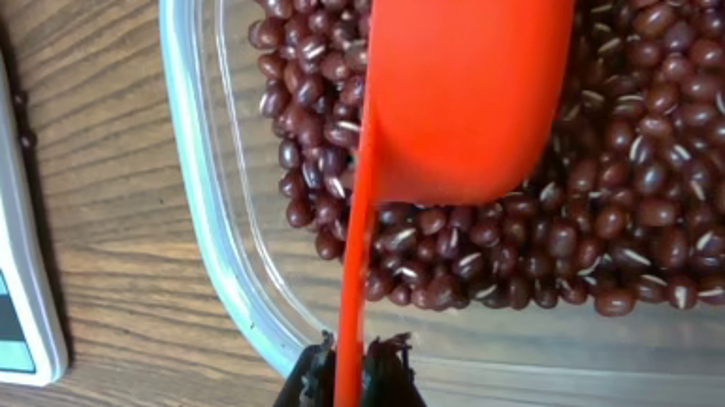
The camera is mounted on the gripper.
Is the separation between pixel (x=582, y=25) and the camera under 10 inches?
yes
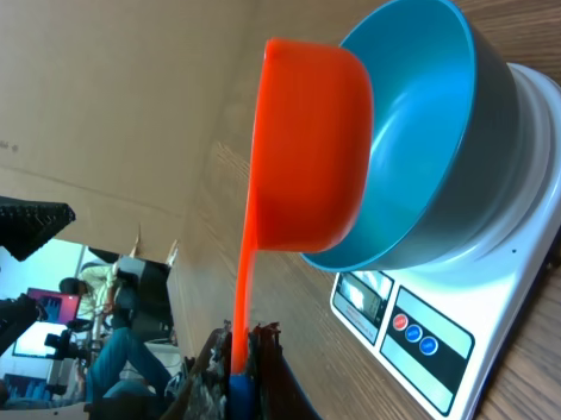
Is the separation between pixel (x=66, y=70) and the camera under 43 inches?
yes
